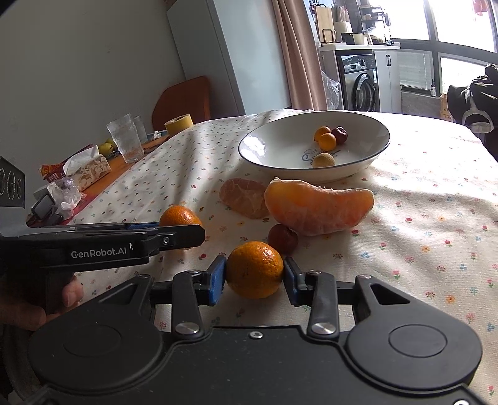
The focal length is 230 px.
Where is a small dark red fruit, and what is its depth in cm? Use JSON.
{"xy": [282, 237], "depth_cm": 18.4}
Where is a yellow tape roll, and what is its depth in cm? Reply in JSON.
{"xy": [178, 122], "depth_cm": 59.7}
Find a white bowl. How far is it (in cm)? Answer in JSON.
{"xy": [279, 153], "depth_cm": 33.9}
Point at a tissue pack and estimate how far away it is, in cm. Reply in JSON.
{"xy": [90, 164], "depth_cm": 51.2}
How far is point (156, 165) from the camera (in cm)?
45.5
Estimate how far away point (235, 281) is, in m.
0.12
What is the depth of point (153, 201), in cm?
32.9
